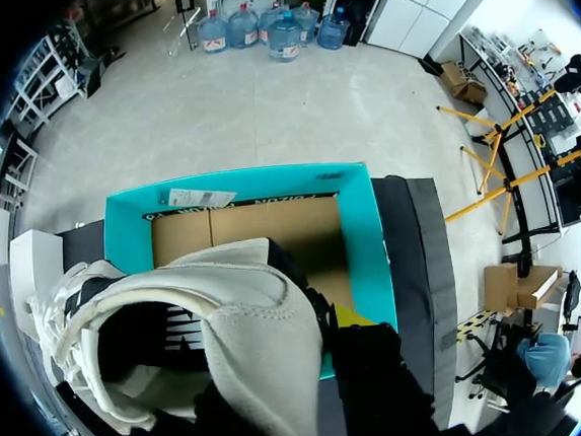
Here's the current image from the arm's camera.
the open teal shoebox at x=370, y=250 range from camera: 0.3 metres
depth at point x=143, y=264: 0.3 metres
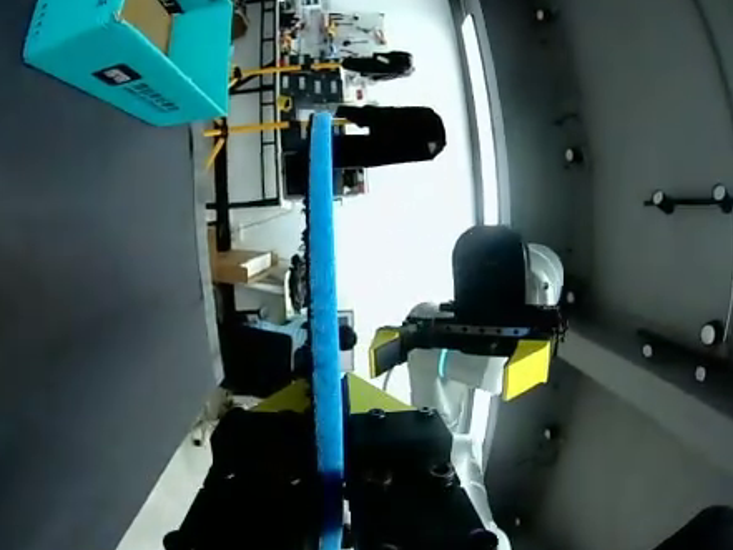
point x=610, y=220 range from camera: 2.4 metres
depth at point x=574, y=12: 2.1 metres
